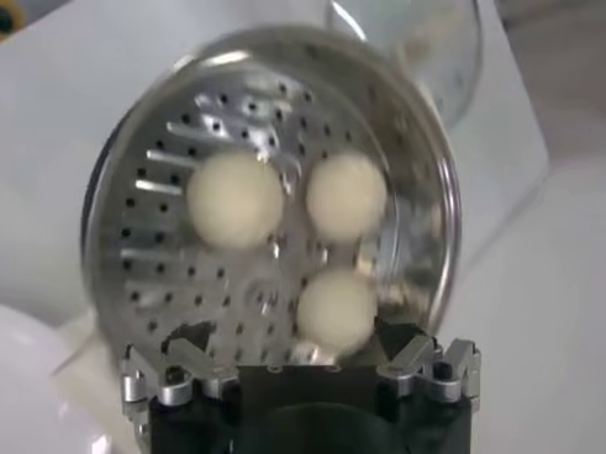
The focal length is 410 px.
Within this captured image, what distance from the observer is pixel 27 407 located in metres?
0.381

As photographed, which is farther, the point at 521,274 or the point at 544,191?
the point at 544,191

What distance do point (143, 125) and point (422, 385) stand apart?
0.246m

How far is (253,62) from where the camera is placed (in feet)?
1.046

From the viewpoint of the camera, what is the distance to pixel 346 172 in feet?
1.127

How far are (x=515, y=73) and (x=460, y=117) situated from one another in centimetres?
15.5

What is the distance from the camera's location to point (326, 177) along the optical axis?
346mm

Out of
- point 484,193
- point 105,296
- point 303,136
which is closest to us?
point 105,296

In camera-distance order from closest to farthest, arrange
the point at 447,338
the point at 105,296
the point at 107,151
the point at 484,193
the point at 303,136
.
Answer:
1. the point at 107,151
2. the point at 105,296
3. the point at 303,136
4. the point at 447,338
5. the point at 484,193

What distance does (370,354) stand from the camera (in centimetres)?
36.3

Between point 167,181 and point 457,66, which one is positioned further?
point 457,66

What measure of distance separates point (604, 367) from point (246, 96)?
0.485 meters

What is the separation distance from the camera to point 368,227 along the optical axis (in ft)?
1.160

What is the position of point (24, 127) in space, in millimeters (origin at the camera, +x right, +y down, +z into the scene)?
(-267, -95, 370)

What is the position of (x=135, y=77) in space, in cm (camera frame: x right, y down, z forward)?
(-17.6, -15.7, 41.6)

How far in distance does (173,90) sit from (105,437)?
13.93 inches

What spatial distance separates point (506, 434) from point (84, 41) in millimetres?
616

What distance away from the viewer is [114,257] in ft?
0.928

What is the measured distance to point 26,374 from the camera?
376 mm

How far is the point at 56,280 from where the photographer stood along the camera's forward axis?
1.288 feet

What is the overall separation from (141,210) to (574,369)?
50.5 centimetres

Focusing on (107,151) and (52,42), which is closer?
(107,151)

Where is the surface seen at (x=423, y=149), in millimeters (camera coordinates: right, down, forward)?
(102, -65, 354)
